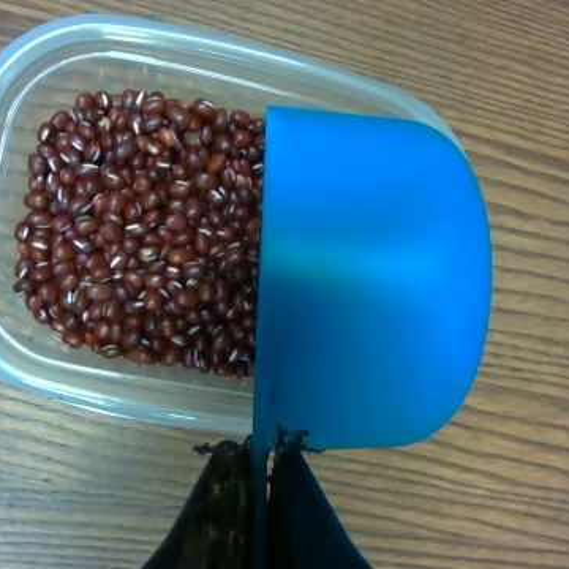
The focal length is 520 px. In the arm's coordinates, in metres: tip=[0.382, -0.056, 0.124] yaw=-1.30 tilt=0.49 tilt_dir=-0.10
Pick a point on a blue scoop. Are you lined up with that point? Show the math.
Blue scoop: at (375, 291)
Spot straight below the gripper: (231, 398)
Offset right in the picture ≈ 0.028 m
Offset up in the picture ≈ 0.034 m
Picture right, in the arm's axes = (cos(yaw), sin(yaw)) = (cos(-1.30), sin(-1.30)) = (0.267, -0.964)
Picture up, in the arm's axes = (-sin(yaw), cos(yaw)) = (0.964, 0.267)
Move = offset right * picture right + offset up * picture up = 0.028 * (0.267, -0.964) + 0.034 * (0.964, 0.267) = (0.040, -0.018) m
Target = tip + move = (0.382, -0.056) + (0.040, -0.018) = (0.422, -0.074) m
Length of the move = sqrt(0.040^2 + (-0.018)^2) = 0.044 m
Lined up (within 0.02 m)? 0.044 >= 0.02, so no
